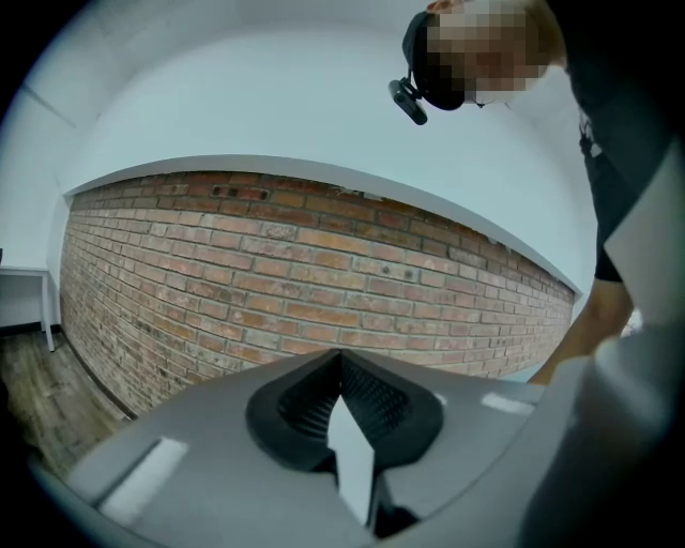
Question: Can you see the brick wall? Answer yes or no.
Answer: yes

